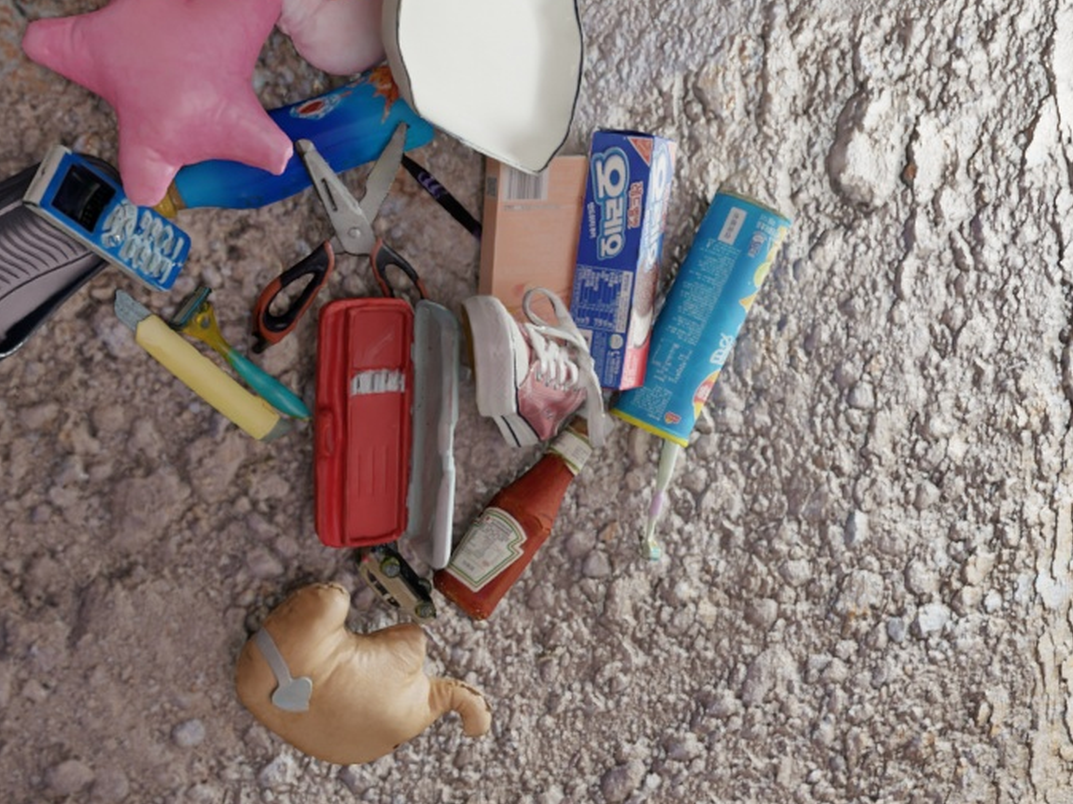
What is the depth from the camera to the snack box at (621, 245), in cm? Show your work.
Edges: (638, 131), (603, 388)
Physical span across the line of sight ≈ 21.0 cm
Span in the image = sqrt((638 - 603)^2 + (388 - 131)^2) = 259 px
Focal length ≈ 1460 px
Depth = focal length * physical span / span in the image = 1460 * 21.0 / 259 = 118.4 cm
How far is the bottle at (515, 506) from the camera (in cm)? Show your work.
Edges: (584, 424), (453, 605)
Physical span across the line of sight ≈ 18.9 cm
Span in the image = sqrt((584 - 453)^2 + (605 - 424)^2) = 223 px
Depth = focal length * physical span / span in the image = 1460 * 18.9 / 223 = 123.7 cm
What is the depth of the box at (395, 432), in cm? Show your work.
Edges: (424, 299), (416, 564)
Physical span across the line of sight ≈ 20.2 cm
Span in the image = sqrt((424 - 416)^2 + (564 - 299)^2) = 265 px
Depth = focal length * physical span / span in the image = 1460 * 20.2 / 265 = 111.3 cm
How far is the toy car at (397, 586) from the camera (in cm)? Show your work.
Edges: (367, 550), (431, 619)
Physical span across the line of sight ≈ 7.9 cm
Span in the image = sqrt((431 - 367)^2 + (619 - 550)^2) = 94 px
Depth = focal length * physical span / span in the image = 1460 * 7.9 / 94 = 122.7 cm
